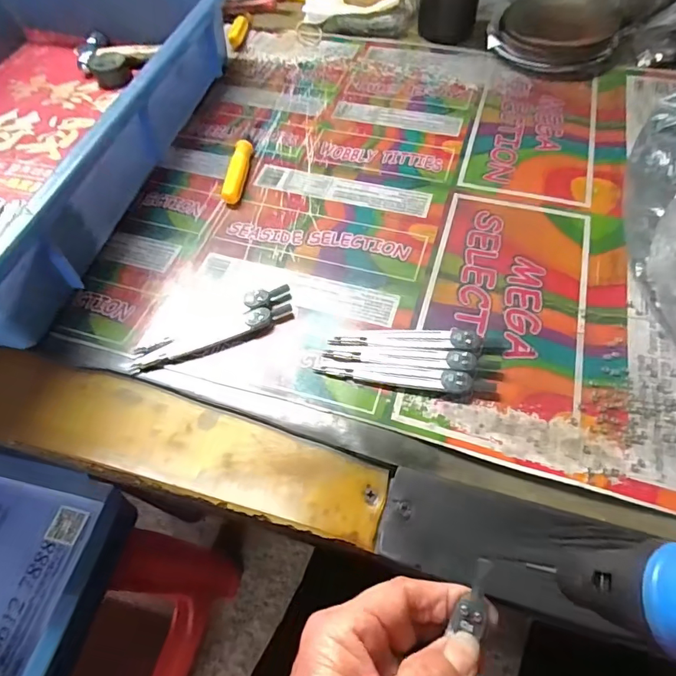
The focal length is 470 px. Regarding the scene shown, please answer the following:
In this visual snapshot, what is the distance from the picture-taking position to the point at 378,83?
19.54 inches

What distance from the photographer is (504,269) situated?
35.2 centimetres

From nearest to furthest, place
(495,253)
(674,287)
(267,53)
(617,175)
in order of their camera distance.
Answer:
(674,287)
(495,253)
(617,175)
(267,53)

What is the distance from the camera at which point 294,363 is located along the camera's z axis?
315 mm

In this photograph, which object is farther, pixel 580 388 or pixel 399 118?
pixel 399 118

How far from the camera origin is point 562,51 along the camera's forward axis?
497 millimetres

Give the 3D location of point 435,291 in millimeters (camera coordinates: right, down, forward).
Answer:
(71, -34, 343)

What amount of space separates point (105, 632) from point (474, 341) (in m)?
0.49

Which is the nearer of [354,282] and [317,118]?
[354,282]

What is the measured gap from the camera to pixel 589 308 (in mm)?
329

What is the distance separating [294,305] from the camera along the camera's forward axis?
0.34 meters

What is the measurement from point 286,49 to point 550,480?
0.53 m

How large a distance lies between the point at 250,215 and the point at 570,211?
262 mm

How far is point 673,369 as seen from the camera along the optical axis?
30.0 centimetres

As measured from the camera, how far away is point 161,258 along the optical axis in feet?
1.21

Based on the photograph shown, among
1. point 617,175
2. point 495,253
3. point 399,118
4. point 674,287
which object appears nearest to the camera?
point 674,287

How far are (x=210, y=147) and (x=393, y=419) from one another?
0.32 metres

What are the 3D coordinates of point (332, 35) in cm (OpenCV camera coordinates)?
(-0.7, -35.4, 55.0)

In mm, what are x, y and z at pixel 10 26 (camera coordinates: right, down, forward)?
(-364, -347, 524)

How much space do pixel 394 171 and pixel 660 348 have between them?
0.818ft

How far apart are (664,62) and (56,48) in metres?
0.67

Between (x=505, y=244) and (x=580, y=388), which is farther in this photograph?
(x=505, y=244)

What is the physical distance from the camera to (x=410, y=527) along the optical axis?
248 millimetres
